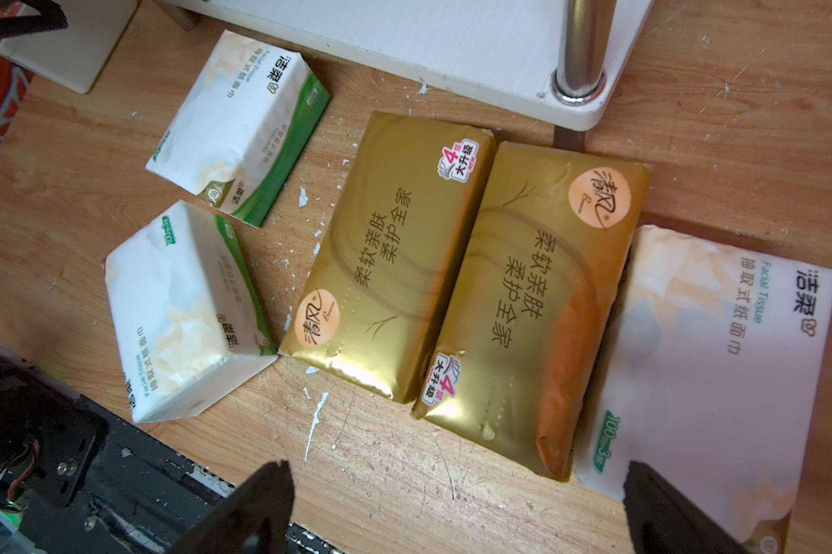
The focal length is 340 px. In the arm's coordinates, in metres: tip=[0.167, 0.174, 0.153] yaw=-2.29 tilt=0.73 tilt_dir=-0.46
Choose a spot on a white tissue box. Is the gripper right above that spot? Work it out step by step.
White tissue box: pixel (194, 340)
Spot straight below the gripper: (495, 442)
Offset right in the picture ≈ -0.215 m
Offset up in the picture ≈ 0.050 m
Picture right, in the arm's axes = (cos(yaw), sin(yaw)) = (cos(-2.29), sin(-2.29)) = (-0.659, -0.752)
Picture up, in the arm's axes = (-sin(yaw), cos(yaw)) = (0.752, -0.659)
Move = offset right × picture right + offset up × picture up = -0.215 × (-0.659, -0.752) + 0.050 × (0.752, -0.659) = (0.179, 0.129) m
Goal = tip + move = (0.167, 0.174) + (0.179, 0.129) = (0.346, 0.303) m
Distance to move = √(0.179² + 0.129²) = 0.221 m
Lined up (within 0.02 m)? 0.221 ≥ 0.02, so no
